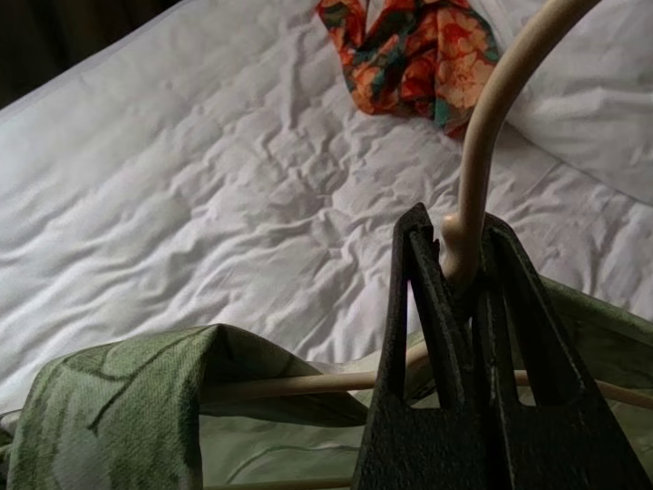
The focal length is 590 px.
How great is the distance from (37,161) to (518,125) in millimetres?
694

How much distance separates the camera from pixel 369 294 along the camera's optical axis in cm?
75.1

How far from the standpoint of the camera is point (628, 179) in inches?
31.44

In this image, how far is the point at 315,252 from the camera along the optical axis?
78.6 cm

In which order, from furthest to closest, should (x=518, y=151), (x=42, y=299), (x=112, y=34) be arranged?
1. (x=112, y=34)
2. (x=518, y=151)
3. (x=42, y=299)

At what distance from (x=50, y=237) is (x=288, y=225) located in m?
0.30

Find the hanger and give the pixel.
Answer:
(505, 83)

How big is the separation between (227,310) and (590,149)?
0.55 m

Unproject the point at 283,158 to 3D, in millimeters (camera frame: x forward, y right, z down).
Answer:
(867, -60, -125)

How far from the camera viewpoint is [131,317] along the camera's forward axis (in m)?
0.74

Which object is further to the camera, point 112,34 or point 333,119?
point 112,34

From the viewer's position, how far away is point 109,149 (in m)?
0.88

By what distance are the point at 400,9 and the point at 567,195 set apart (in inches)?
14.65

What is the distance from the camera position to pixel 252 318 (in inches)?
29.02

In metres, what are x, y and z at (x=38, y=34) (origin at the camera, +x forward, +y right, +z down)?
(1.697, -0.766, -0.566)

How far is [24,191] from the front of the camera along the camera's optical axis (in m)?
0.84

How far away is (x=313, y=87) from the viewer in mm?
941

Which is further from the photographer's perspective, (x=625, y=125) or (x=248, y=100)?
(x=248, y=100)
